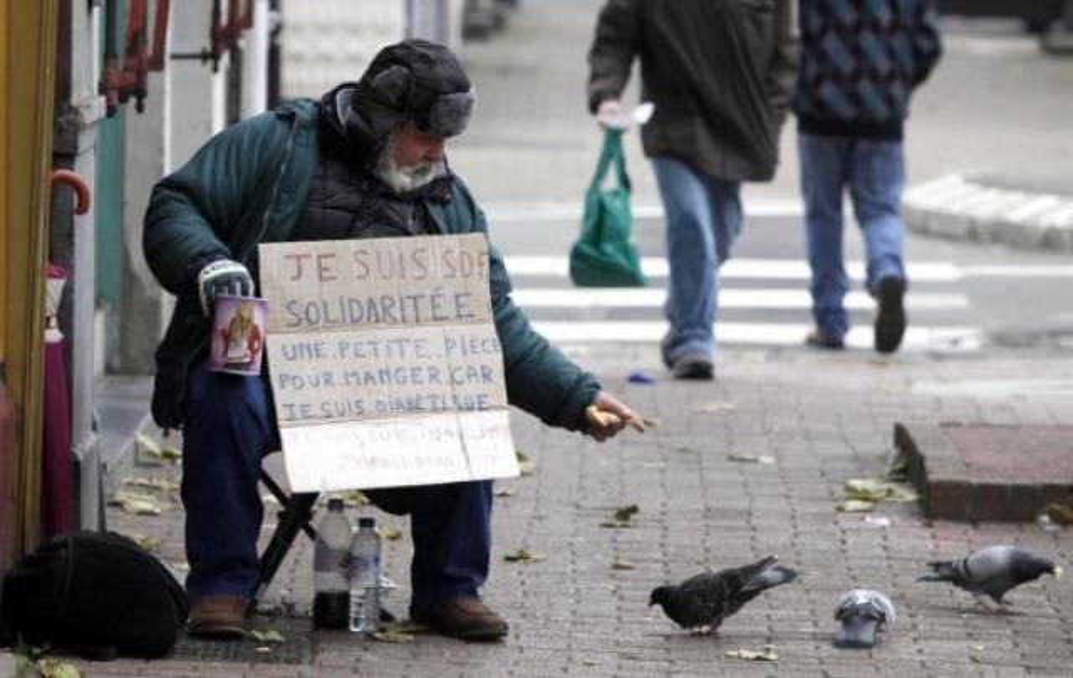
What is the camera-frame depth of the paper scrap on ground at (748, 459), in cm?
1560.8
